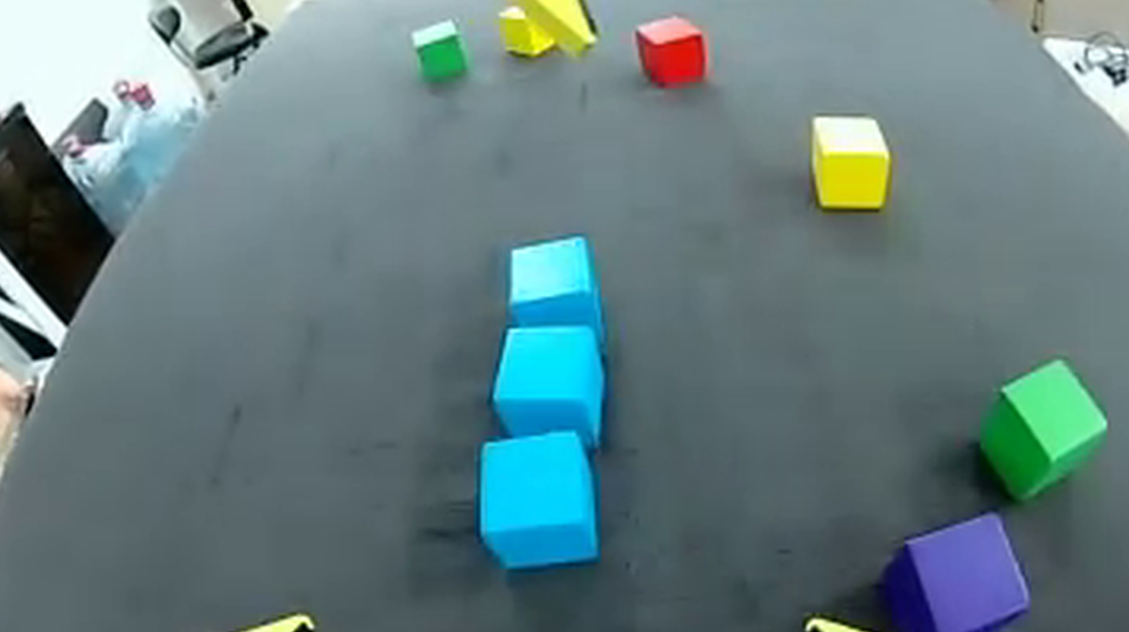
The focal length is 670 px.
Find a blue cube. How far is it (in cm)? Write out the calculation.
Position in the image: (536, 481)
Endpoints: (531, 436), (541, 565)
Size in pixels = sqrt((541 - 531)**2 + (565 - 436)**2) = 129 px
Real size ~ 3.9 cm
Depth = focal length * real size / size in pixels = 670 * 3.9 / 129 = 20.3 cm
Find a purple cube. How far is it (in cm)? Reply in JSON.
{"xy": [950, 586], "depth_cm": 14.6}
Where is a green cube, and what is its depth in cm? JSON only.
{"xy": [1042, 428], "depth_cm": 16.3}
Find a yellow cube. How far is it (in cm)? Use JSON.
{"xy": [852, 159], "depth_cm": 25.3}
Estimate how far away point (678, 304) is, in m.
0.26
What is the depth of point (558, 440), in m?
0.20
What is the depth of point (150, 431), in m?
0.28
